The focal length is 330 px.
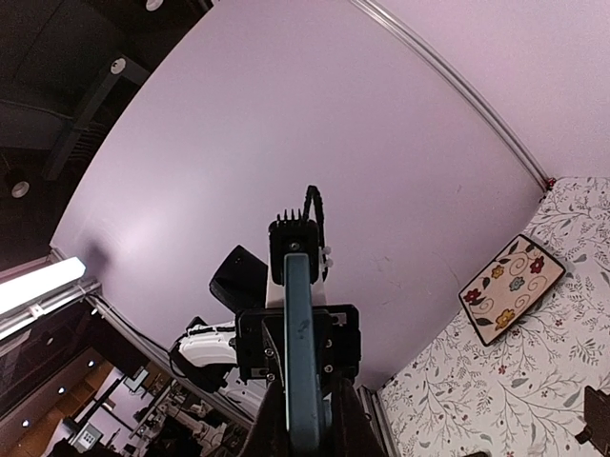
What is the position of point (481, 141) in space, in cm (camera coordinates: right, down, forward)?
(43.4, -21.1, 70.6)

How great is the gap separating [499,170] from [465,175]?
0.344ft

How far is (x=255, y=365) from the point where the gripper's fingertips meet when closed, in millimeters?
177

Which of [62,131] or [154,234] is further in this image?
[62,131]

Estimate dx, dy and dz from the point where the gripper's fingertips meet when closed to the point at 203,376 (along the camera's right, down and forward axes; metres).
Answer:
(-0.183, 0.211, 0.418)

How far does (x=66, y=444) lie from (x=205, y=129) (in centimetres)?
276.7

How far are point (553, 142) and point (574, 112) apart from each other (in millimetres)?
137

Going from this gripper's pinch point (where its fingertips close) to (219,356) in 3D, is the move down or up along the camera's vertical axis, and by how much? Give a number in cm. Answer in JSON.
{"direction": "down", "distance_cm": 14.2}

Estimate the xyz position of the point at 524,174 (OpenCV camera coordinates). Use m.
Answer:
(0.574, -0.137, 0.715)

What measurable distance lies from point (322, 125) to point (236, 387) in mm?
574

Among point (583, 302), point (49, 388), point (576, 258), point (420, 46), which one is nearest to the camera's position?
point (583, 302)

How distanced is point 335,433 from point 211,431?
154.5cm

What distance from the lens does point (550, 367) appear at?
14.49 inches

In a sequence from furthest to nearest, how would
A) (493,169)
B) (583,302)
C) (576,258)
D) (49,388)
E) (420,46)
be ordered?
1. (49,388)
2. (493,169)
3. (420,46)
4. (576,258)
5. (583,302)

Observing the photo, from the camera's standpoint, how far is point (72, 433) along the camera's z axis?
84.31 inches

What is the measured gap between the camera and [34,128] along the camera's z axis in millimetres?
1954

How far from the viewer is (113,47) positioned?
7.082 feet

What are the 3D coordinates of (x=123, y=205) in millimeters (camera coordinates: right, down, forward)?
(-464, -55, 734)

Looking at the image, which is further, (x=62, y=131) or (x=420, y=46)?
(x=62, y=131)

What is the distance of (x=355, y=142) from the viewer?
71.2 centimetres

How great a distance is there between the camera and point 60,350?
3.088 meters

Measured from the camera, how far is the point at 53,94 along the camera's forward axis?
6.381ft

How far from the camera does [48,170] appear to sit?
2346 millimetres

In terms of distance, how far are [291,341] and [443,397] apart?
23.58 inches

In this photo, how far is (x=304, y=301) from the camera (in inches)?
3.54

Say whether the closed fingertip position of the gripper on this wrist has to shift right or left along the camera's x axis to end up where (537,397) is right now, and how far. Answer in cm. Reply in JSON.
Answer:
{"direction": "right", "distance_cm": 34.3}

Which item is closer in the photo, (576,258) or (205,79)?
(576,258)
